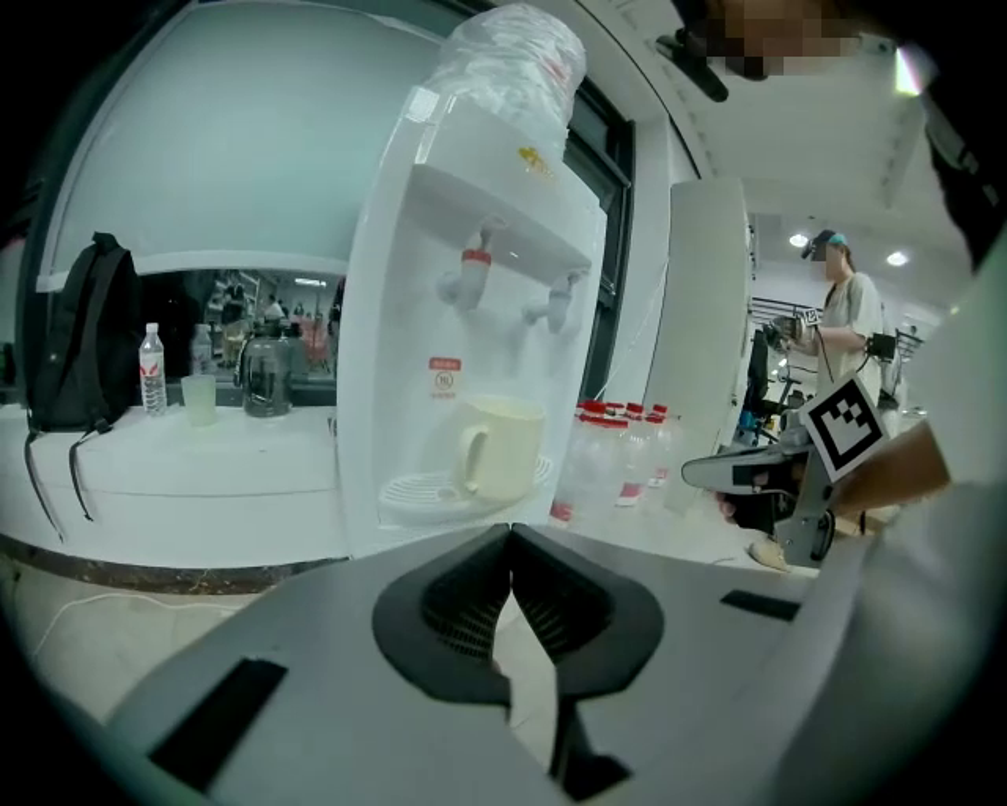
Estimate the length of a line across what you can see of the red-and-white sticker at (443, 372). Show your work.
True size ~ 4.1 cm
Opposite edges: (442, 397), (445, 358)
Apparent size = sqrt((445 - 442)**2 + (397 - 358)**2) = 39 px
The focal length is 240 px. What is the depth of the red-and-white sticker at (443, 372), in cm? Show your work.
Distance = focal length * true size / apparent size = 240 * 4.1 / 39 = 25.2 cm
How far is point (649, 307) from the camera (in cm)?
115.0
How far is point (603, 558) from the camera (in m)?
0.072
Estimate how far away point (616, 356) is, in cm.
131.7
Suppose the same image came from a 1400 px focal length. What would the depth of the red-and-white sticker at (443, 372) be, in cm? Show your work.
Distance = focal length * true size / apparent size = 1400 * 4.1 / 39 = 147.2 cm
